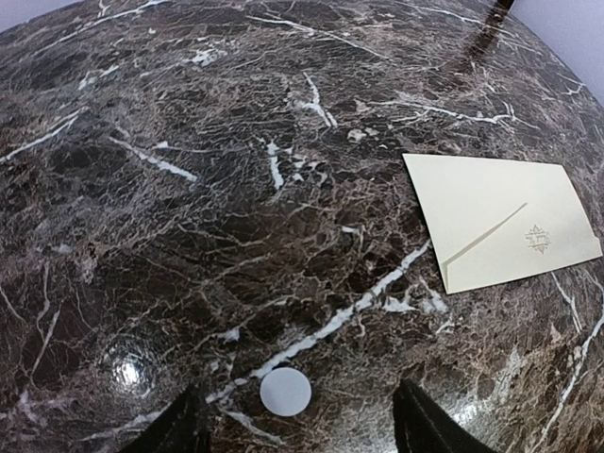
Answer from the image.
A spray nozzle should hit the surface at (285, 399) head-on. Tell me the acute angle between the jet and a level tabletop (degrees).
87°
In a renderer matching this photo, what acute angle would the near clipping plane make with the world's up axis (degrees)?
62°
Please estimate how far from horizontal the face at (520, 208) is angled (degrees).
1°
